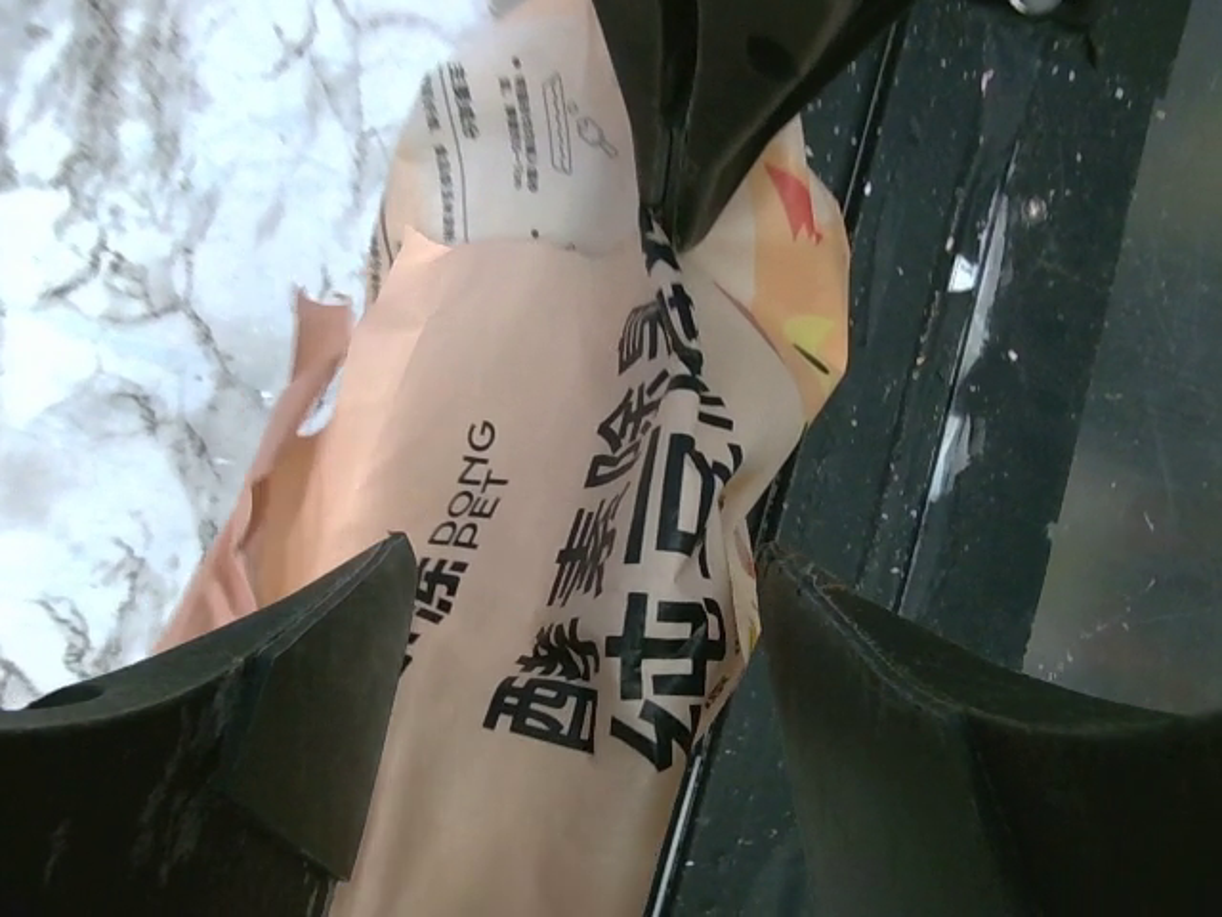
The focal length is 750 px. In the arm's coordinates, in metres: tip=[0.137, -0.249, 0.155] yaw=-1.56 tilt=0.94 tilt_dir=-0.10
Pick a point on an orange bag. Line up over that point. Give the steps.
Orange bag: pixel (554, 383)
Going straight down, the gripper lands at: (584, 561)
Gap right in the image: about -0.005 m
Gap up in the image: about 0.039 m
Image right, in the arm's axes = (cos(yaw), sin(yaw)) = (cos(-1.56), sin(-1.56)) = (0.011, -1.000)
Image up, in the arm's axes = (-sin(yaw), cos(yaw)) = (1.000, 0.011)
Move = gap right * image right + gap up * image up = -0.005 * (0.011, -1.000) + 0.039 * (1.000, 0.011) = (0.039, 0.005) m
New position = tip + move = (0.137, -0.249) + (0.039, 0.005) = (0.176, -0.244) m
Length of the move = sqrt(0.039^2 + 0.005^2) = 0.039 m
Lined up already (within 0.02 m)? 0.039 >= 0.02, so no
